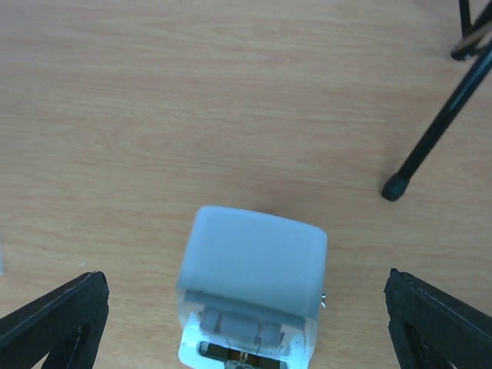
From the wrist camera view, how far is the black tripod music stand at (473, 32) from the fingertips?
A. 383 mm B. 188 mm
A. 383 mm
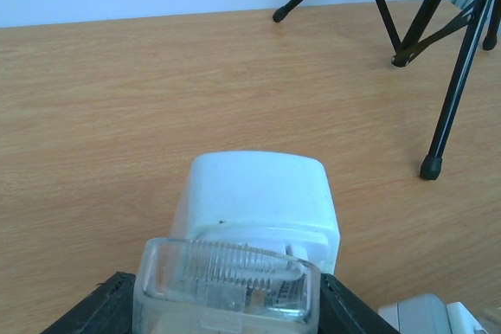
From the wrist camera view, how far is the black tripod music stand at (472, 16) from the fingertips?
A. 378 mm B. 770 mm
A. 378 mm
